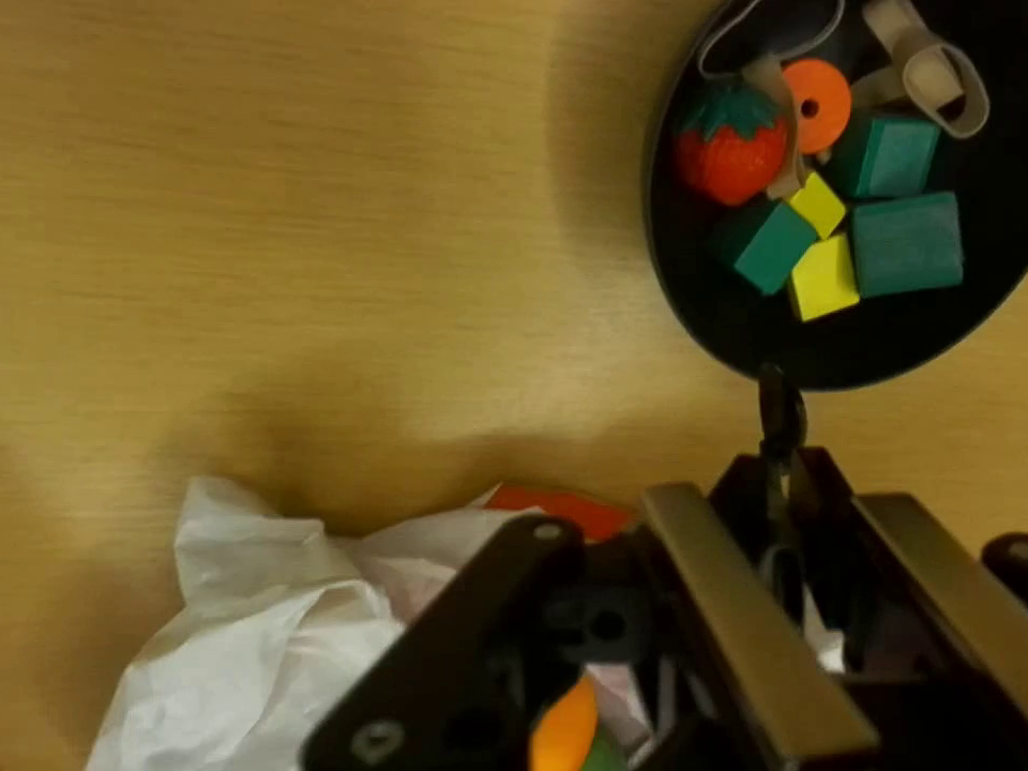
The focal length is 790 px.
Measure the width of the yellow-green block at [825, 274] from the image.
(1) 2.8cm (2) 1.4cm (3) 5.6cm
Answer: (1)
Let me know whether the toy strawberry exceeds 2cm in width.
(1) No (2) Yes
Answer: (2)
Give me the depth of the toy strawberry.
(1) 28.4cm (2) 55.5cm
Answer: (1)
